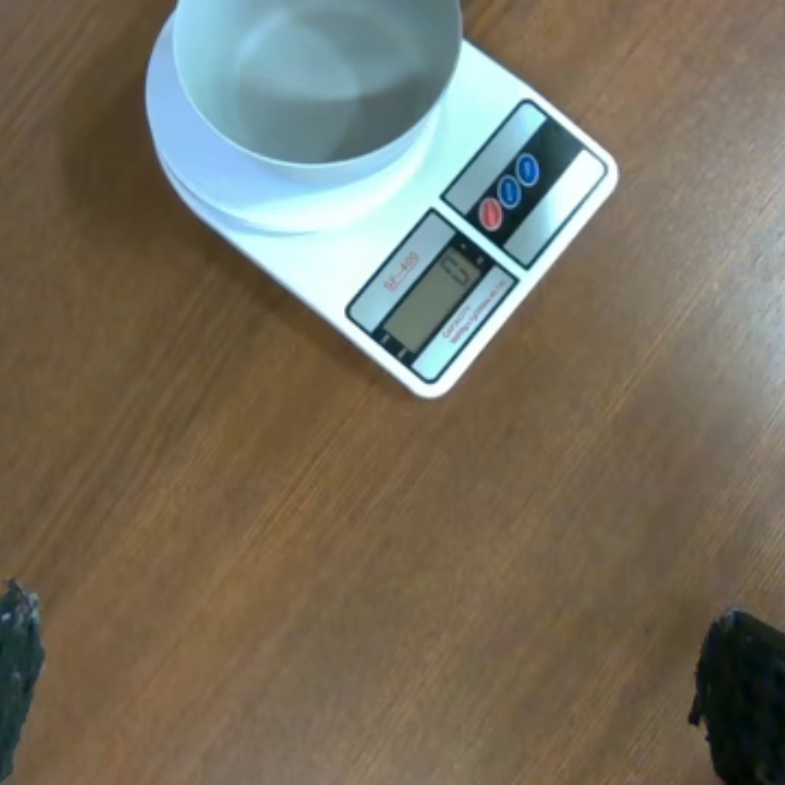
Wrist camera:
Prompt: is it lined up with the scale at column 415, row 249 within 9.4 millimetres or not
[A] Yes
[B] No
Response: B

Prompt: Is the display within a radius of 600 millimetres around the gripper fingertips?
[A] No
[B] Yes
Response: B

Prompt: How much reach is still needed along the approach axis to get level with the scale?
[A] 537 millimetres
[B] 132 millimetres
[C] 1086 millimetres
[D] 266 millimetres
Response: D

